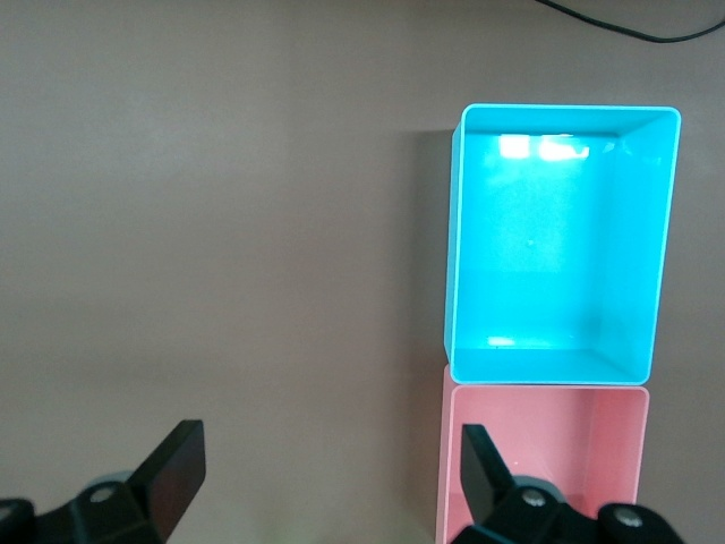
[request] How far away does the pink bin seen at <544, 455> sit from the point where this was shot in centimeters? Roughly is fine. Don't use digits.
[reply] sixty-four centimetres
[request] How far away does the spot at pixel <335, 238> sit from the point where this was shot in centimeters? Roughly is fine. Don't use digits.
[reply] sixty centimetres
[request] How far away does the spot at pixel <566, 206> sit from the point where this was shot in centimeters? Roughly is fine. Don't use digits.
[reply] fifty-nine centimetres
